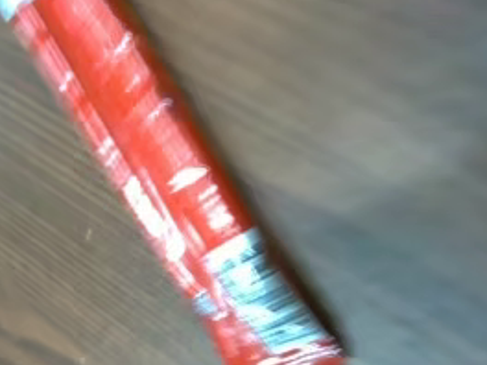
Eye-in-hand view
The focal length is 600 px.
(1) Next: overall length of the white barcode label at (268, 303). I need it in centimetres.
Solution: 3.2 cm.
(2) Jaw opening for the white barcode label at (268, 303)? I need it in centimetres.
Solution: 1.6 cm.
